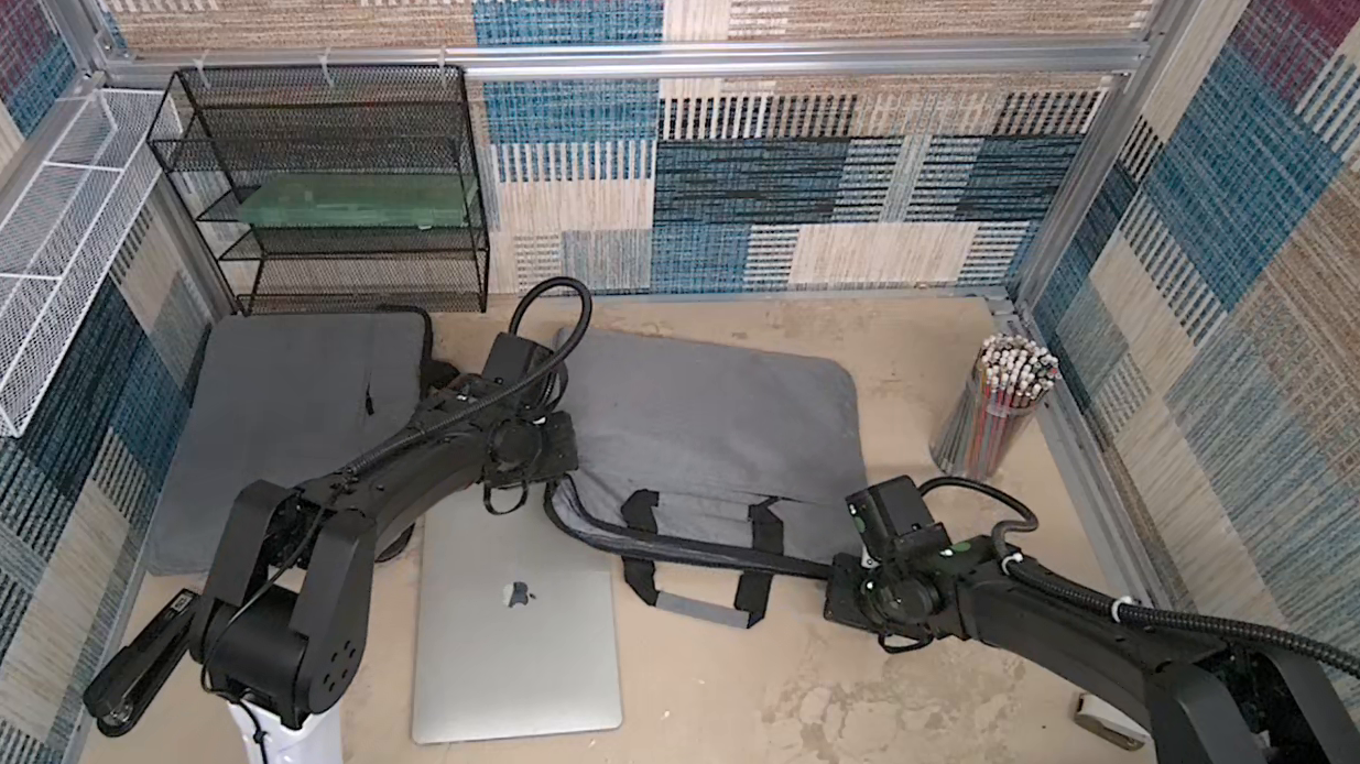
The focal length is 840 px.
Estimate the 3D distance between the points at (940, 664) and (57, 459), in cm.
96.2
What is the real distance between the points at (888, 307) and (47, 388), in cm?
104.6
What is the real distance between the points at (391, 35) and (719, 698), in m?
0.812
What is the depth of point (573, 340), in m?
0.748
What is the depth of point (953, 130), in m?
1.070
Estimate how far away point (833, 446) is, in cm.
104.3
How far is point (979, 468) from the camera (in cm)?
101.9
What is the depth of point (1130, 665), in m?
0.499
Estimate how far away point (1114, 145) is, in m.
1.045
